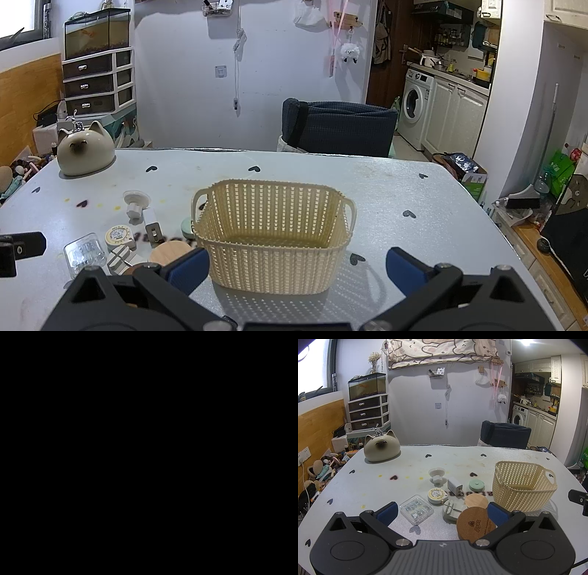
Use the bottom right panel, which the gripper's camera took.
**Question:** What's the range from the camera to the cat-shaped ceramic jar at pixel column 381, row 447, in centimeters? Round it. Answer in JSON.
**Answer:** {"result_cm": 54}

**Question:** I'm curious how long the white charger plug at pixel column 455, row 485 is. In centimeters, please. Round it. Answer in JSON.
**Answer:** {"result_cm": 6}

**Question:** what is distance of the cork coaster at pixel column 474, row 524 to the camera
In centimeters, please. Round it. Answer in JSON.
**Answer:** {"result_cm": 30}

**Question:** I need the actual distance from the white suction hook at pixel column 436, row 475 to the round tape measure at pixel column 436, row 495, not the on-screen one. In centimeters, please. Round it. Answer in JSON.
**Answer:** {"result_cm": 8}

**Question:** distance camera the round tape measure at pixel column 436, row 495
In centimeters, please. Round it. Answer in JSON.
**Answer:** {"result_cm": 39}

